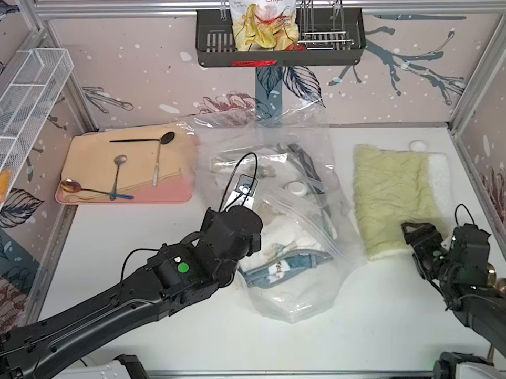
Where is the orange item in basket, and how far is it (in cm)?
(0, 189), 67.9 cm
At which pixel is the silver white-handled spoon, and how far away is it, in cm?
(165, 139), 119.4 cm
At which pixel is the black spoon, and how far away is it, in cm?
(168, 137), 119.4 cm
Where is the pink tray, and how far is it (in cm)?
(159, 166), 113.0 cm
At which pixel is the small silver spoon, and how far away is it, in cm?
(120, 159), 115.4 cm
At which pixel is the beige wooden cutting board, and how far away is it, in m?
(114, 160), 1.150 m
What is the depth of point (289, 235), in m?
0.858
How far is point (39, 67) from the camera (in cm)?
93.9
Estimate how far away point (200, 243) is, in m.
0.561
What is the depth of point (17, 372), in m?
0.402
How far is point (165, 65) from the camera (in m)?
1.126
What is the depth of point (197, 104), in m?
1.230
